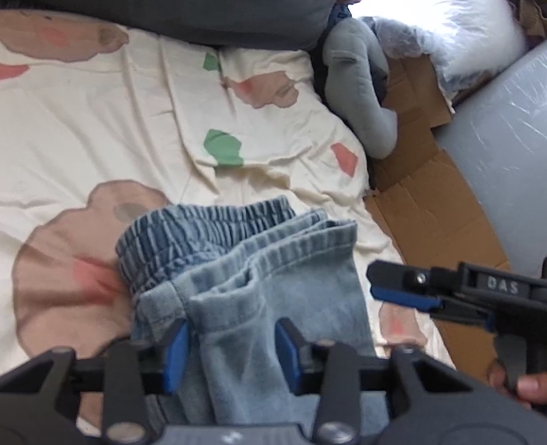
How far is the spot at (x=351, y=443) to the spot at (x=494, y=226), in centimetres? About 86.8 centimetres
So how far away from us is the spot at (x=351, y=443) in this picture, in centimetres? About 5.4 centimetres
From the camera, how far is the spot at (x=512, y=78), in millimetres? About 694 millimetres
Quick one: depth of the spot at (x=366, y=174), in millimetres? About 673 millimetres
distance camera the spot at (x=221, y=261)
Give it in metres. About 0.185 metres
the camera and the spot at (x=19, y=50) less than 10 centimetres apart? Nope
